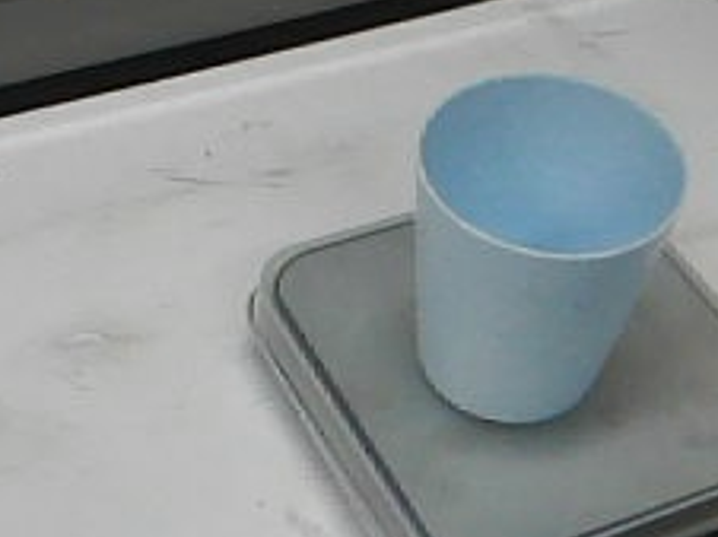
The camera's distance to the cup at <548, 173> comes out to 0.463m.
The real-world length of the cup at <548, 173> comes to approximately 0.099m.
